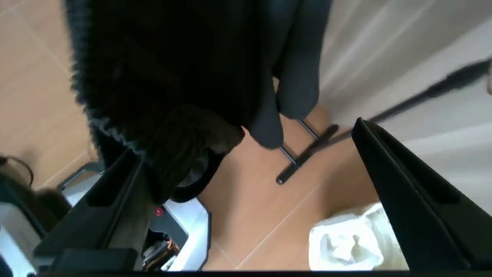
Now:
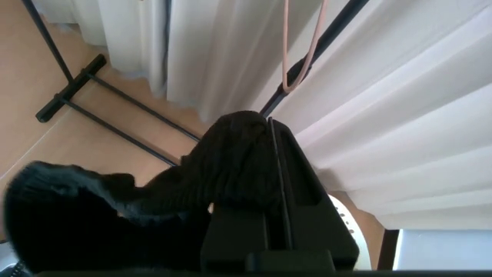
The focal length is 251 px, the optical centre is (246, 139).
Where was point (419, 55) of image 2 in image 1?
out of view
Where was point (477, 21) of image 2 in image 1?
out of view
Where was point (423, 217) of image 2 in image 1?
out of view
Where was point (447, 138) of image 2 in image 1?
out of view
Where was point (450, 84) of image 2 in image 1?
out of view
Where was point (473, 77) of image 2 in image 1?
out of view
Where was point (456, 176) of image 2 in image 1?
out of view
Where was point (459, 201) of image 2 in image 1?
out of view
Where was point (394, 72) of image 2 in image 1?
out of view
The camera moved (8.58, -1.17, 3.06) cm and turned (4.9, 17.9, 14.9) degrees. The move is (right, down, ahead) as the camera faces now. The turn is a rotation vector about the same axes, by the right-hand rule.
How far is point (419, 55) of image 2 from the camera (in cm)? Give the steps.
Same point in image 1: out of view, so can't triangulate
Depth ≈ 53.1 cm
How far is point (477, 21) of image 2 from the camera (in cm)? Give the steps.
Same point in image 1: out of view, so can't triangulate
Depth ≈ 44.5 cm
